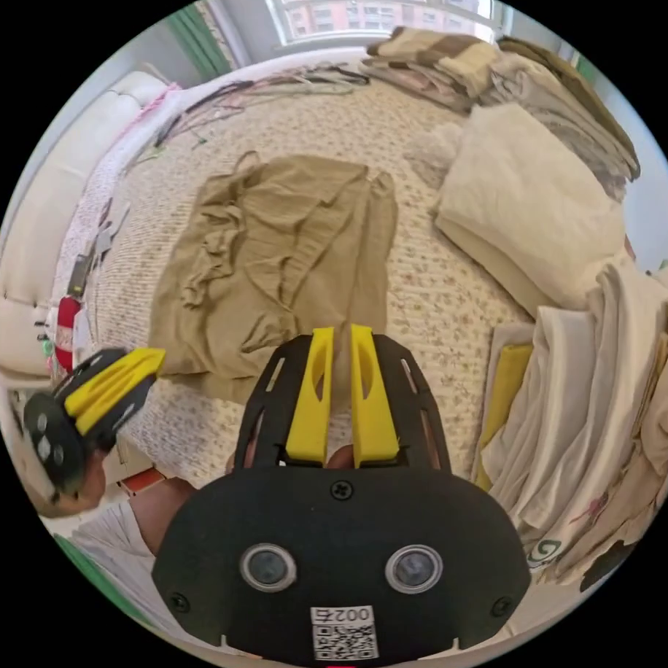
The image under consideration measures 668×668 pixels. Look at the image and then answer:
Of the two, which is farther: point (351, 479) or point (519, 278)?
point (519, 278)

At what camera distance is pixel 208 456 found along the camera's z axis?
0.845ft

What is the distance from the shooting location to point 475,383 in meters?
0.209

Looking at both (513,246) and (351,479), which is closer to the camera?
(351,479)

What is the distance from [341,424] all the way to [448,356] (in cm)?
15.1

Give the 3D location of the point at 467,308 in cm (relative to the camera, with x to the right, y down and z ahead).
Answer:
(16.3, -3.2, 21.8)

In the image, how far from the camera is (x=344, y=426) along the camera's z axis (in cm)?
23.2

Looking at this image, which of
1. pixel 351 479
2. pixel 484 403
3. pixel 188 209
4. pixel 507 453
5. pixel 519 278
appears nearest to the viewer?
pixel 351 479

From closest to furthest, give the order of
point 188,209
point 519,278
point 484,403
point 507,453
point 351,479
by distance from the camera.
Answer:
point 351,479
point 507,453
point 519,278
point 484,403
point 188,209

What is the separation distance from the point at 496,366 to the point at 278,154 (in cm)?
51.0

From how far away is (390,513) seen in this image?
0.039 m

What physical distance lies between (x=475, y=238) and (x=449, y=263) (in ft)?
0.154

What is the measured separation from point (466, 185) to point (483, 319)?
6.29 inches

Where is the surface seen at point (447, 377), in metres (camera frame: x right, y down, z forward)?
(0.132, 0.051, 0.212)

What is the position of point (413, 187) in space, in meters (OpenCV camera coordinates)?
(0.119, -0.226, 0.251)

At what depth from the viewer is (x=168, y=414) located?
0.901ft

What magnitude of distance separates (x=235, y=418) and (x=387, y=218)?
0.346 metres

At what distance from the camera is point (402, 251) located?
0.240 metres

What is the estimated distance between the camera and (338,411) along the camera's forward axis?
0.238 m

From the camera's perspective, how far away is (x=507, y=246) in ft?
0.509

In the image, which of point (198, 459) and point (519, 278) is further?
point (198, 459)

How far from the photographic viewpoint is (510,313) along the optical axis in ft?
0.688

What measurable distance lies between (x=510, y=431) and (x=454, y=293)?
175mm
